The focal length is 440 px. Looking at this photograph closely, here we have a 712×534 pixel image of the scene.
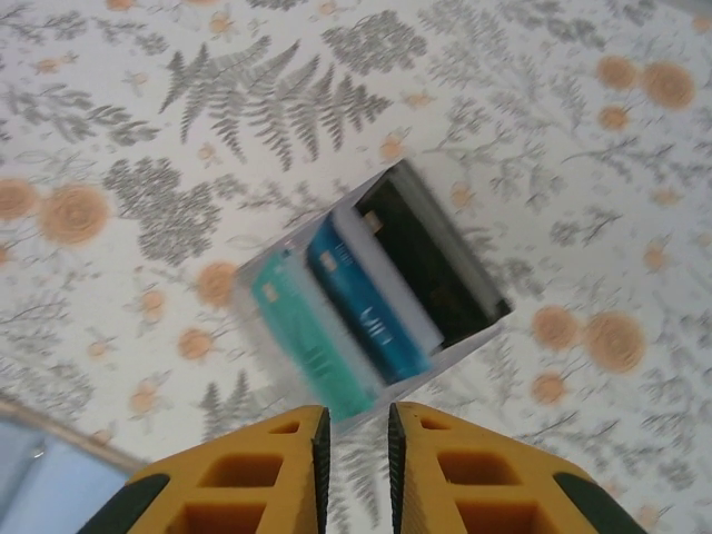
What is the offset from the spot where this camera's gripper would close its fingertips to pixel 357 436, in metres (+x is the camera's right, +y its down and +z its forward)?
(0.000, 0.068, 0.169)

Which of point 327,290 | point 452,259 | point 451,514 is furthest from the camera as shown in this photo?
point 327,290

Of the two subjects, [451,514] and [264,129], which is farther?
[264,129]

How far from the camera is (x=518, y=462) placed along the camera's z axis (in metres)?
0.066

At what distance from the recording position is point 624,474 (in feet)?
0.879

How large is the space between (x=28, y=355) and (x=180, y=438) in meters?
0.105

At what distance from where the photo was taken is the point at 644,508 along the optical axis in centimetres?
26.4

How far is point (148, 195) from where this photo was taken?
0.937 ft

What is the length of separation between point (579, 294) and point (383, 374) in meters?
0.154

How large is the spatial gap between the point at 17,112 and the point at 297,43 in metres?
0.196

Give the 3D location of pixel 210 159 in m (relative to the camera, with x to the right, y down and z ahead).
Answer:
(-0.098, -0.071, 0.293)

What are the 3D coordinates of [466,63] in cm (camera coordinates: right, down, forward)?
(8.1, -14.9, 32.1)

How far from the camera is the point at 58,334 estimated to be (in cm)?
26.4

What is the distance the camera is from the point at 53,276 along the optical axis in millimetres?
271

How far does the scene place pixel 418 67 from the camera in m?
0.318

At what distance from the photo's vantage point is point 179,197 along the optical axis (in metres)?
0.287

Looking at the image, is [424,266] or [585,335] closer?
[424,266]

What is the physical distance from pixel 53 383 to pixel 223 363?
10.0cm

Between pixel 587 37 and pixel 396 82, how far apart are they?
157mm

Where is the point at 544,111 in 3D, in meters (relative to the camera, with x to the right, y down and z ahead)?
(0.136, -0.112, 0.317)

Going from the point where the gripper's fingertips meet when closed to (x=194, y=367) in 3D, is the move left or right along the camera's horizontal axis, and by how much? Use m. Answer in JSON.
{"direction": "left", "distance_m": 0.099}

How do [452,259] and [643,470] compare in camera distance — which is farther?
[643,470]

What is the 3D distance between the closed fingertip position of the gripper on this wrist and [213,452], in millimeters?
34

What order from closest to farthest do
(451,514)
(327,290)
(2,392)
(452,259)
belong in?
(451,514) < (452,259) < (327,290) < (2,392)

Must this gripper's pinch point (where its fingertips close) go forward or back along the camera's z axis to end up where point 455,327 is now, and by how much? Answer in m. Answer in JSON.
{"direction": "forward", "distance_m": 0.125}

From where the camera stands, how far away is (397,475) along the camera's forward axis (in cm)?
8.2

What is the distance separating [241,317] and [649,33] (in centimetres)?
37.2
